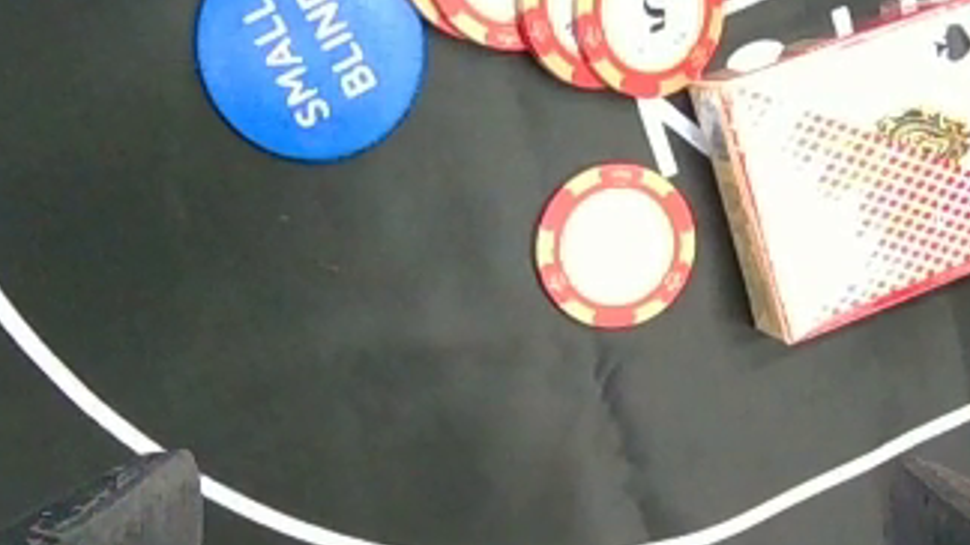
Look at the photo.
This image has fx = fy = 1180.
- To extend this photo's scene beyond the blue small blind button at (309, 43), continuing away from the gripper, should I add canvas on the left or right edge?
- left
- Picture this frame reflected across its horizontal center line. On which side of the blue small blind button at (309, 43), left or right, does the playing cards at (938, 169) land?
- right
